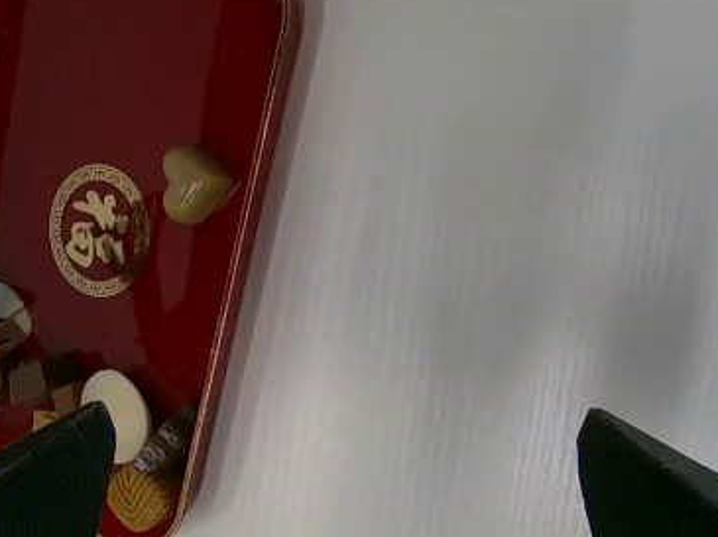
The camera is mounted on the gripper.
Which direction, right or left, in the camera's frame, would you tell someone to slide the gold emblem at <99, 219> so it sits level with the gripper side to side?
Answer:
right
Suppose a hand presses on the camera-view left side of the gold emblem at <99, 219> and shoves it sideways; will the gold emblem at <99, 219> go toward the gripper or away from the gripper?
Answer:
toward the gripper
